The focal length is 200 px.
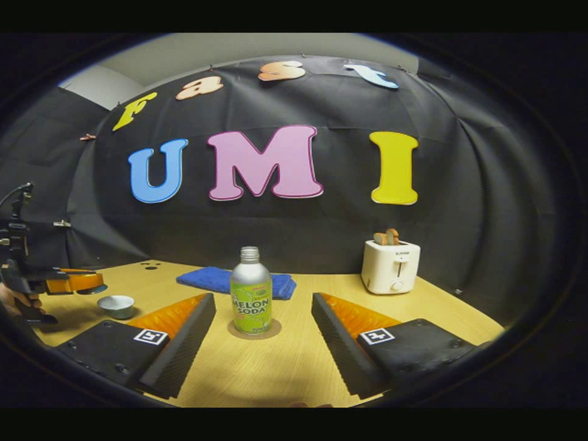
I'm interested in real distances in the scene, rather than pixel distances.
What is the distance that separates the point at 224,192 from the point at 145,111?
65.7 centimetres

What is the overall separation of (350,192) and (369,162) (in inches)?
5.37

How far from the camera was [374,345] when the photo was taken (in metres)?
0.070

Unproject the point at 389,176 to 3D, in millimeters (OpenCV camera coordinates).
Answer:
(327, -167, 584)

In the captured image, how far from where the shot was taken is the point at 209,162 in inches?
24.03

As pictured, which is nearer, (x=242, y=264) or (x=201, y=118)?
(x=242, y=264)

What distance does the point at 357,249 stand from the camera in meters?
0.639

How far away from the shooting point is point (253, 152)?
60.0cm

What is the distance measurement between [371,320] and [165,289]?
550 millimetres

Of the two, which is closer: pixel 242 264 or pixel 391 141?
pixel 242 264

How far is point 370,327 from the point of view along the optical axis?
9.8 centimetres

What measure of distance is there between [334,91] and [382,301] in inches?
31.19

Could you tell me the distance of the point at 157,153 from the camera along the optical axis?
1.927 feet

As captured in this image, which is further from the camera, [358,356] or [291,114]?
[291,114]

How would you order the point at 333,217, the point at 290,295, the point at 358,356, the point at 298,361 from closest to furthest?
the point at 358,356 → the point at 298,361 → the point at 290,295 → the point at 333,217

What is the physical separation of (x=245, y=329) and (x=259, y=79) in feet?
2.963

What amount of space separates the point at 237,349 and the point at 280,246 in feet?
1.445

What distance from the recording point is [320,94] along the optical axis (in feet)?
1.869

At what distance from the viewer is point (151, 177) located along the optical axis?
60.2 centimetres

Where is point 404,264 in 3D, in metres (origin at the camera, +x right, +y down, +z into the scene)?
(0.282, 0.121, 0.417)

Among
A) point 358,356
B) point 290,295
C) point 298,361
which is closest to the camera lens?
point 358,356

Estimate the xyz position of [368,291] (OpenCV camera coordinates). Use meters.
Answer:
(0.220, 0.226, 0.490)

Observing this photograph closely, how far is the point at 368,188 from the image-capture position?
59.9 centimetres
